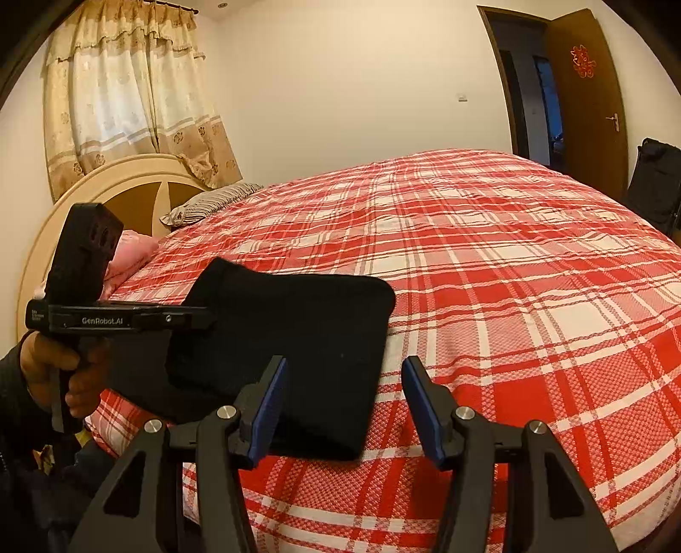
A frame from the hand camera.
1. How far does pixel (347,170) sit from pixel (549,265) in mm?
1275 mm
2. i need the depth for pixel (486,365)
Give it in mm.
138 mm
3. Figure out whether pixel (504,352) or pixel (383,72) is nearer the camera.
pixel (504,352)
